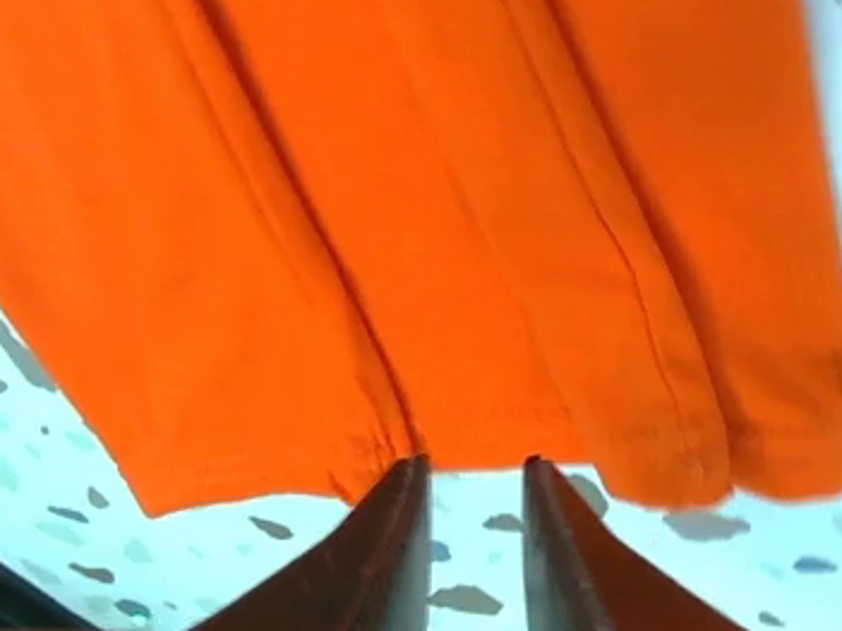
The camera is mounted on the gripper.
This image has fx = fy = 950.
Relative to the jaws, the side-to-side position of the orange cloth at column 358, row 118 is 1.0 inches to the left.
